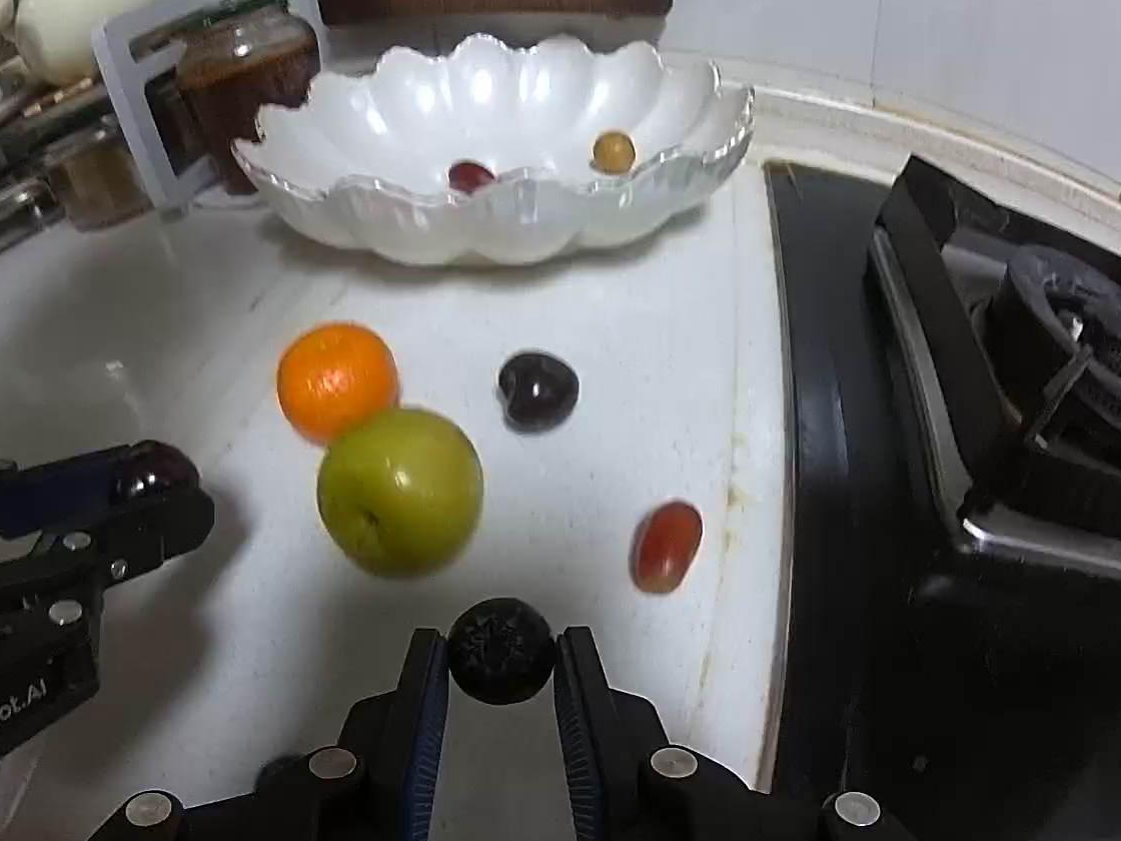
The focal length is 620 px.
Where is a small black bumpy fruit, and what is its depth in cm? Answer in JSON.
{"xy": [499, 651], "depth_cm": 11.8}
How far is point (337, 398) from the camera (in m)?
0.206
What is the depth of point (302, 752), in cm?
15.6
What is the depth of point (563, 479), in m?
0.207
